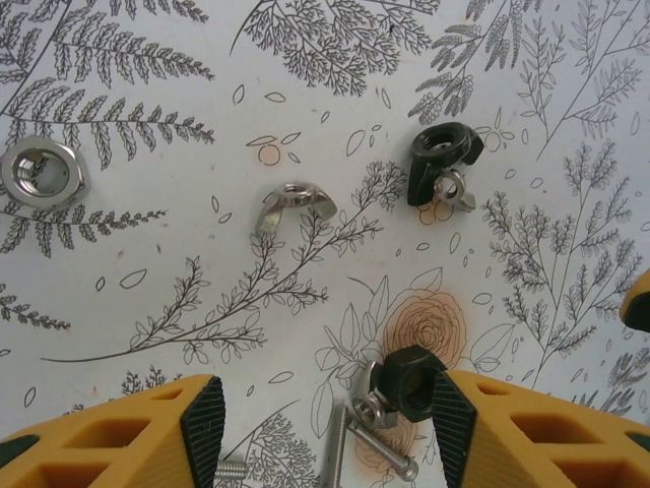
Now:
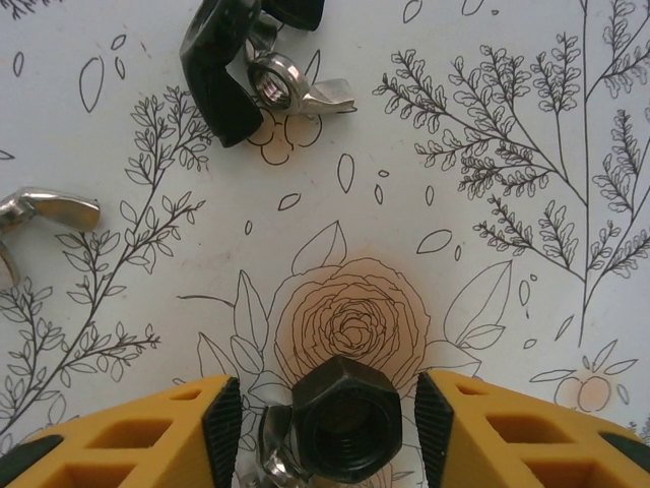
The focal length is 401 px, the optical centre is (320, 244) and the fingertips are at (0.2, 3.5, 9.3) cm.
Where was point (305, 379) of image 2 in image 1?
[394, 354]
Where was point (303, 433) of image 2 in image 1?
[394, 383]
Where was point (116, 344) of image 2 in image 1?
[303, 291]
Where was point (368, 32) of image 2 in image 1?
[488, 175]
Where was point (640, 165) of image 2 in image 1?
[585, 297]
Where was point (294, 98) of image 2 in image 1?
[456, 196]
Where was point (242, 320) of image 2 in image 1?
[374, 304]
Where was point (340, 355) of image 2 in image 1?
[417, 346]
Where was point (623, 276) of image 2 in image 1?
[562, 356]
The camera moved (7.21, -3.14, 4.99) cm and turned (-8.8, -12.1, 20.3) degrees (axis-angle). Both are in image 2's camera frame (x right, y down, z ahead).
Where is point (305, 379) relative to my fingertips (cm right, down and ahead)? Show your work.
Match in image 1: (394, 354)
Lens distortion: small
Without the rotation = (394, 354) rotated by (8.8, 12.1, -20.3) degrees = (507, 248)
Parallax in x = 507 - 305 = 202 px
Pixels from centre = 507 - 320 = 187 px
Depth = (focal length * move right - pixels from centre * move ahead) / parallax = (401 * 7.21 - 187 * 4.99) / 202 = (2891.21 - 933.13) / 202 = 1958.08 / 202 = 9.7 cm
Right of the camera = (x - centre x) * depth / focal length = (305 - 320) * 9.7 / 401 = -0.4 cm
Down from the camera = (y - centre y) * depth / focal length = (379 - 244) * 9.7 / 401 = 3.3 cm
From the fingertips = (right, down, depth) - fingertips = (-0.4, 3.3, 9.7) - (0.2, 3.5, 9.3) = (-0.6, -0.2, 0.4) cm
Between the fingers? yes
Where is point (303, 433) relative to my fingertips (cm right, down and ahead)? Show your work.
Match in image 1: (394, 383)
Lens distortion: small
Without the rotation = (394, 383) rotated by (8.8, 12.1, -20.3) degrees = (516, 275)
Parallax in x = 516 - 303 = 213 px
Pixels from centre = 516 - 320 = 196 px
Depth = (focal length * move right - pixels from centre * move ahead) / parallax = (401 * 7.21 - 196 * 4.99) / 213 = (2891.21 - 978.04) / 213 = 1913.17 / 213 = 9.0 cm
Right of the camera = (x - centre x) * depth / focal length = (303 - 320) * 9.0 / 401 = -0.4 cm
Down from the camera = (y - centre y) * depth / focal length = (433 - 244) * 9.0 / 401 = 4.2 cm
From the fingertips = (right, down, depth) - fingertips = (-0.4, 4.2, 9.0) - (0.2, 3.5, 9.3) = (-0.6, 0.7, -0.3) cm
Between the fingers? yes
